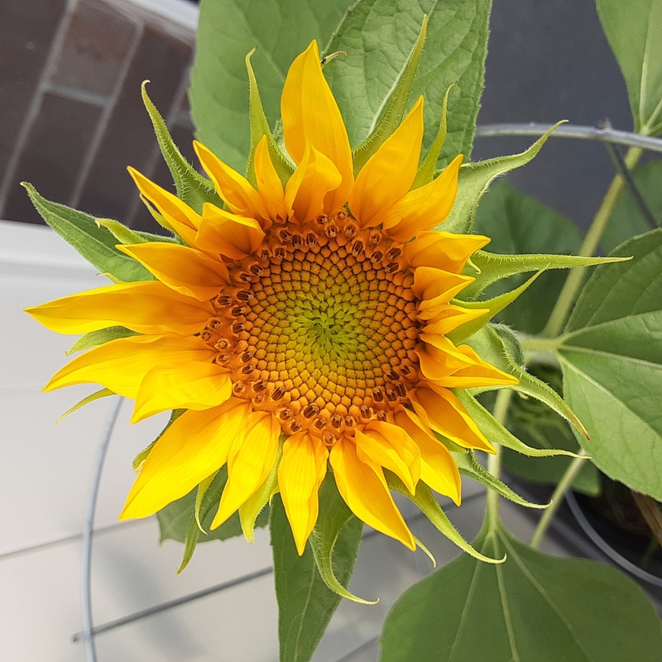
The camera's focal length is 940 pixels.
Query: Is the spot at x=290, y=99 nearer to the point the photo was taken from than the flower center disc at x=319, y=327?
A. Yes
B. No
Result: A
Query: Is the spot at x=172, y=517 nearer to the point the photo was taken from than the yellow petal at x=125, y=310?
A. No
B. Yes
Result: A
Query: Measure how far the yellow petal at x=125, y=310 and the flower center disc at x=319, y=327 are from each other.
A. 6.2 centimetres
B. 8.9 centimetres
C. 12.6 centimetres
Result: A
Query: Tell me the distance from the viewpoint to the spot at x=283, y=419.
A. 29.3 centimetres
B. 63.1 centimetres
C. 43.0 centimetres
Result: A
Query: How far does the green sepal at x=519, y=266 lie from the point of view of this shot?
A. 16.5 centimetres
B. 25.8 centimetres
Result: B
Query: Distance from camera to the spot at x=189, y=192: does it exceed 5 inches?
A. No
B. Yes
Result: B
